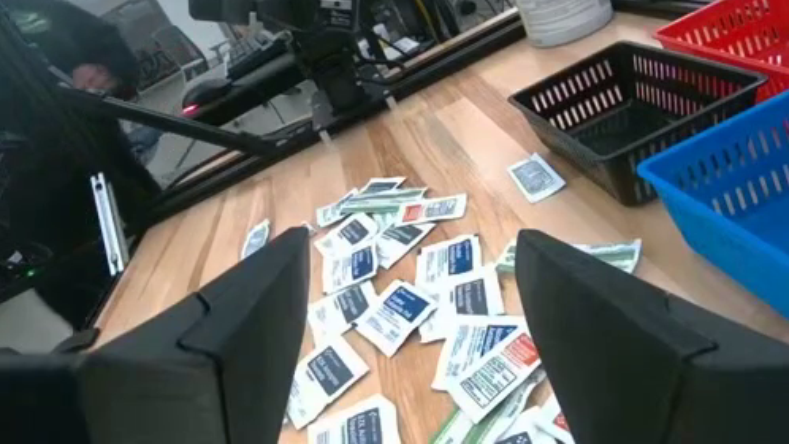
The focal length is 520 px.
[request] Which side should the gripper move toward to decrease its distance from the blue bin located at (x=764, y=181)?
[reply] right
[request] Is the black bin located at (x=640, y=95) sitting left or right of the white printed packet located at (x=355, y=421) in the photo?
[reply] right
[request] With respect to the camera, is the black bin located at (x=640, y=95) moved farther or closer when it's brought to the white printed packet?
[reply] closer
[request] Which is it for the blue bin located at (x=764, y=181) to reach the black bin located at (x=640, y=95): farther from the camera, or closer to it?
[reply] farther
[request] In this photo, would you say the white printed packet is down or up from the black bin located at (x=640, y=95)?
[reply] down
